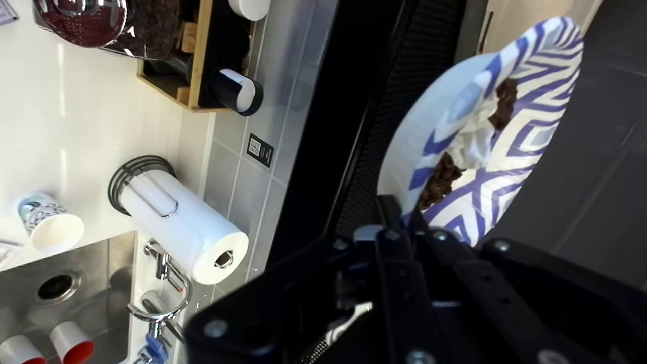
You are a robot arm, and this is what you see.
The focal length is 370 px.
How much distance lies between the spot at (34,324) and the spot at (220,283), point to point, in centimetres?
Roughly 59.0cm.
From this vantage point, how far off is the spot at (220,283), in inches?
Roughly 41.4in.
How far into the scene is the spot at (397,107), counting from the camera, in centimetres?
Roughly 27.0cm.
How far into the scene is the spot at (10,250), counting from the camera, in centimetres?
Roughly 76.3cm.
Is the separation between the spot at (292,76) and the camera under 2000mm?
Yes.
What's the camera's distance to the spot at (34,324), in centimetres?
Roughly 110.6cm.
